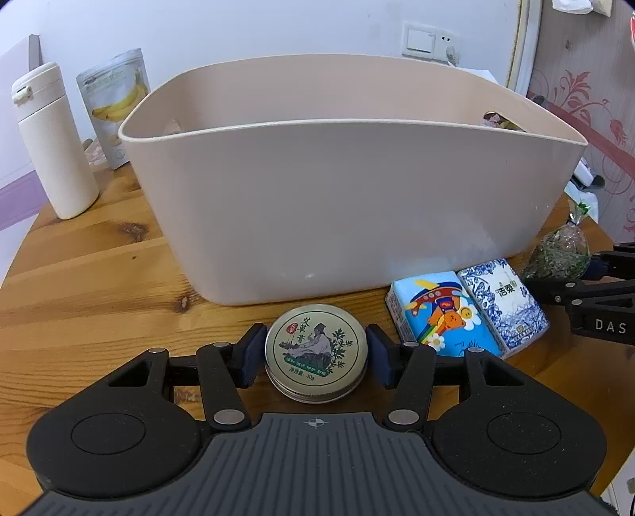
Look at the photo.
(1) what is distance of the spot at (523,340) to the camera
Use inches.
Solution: 5.5 inches
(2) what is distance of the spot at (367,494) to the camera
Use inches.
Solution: 1.5 inches
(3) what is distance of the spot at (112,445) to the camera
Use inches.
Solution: 1.7 inches
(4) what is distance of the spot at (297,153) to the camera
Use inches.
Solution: 3.8 inches
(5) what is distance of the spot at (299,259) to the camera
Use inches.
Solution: 5.7 inches
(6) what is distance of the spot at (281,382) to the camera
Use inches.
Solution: 4.7 inches
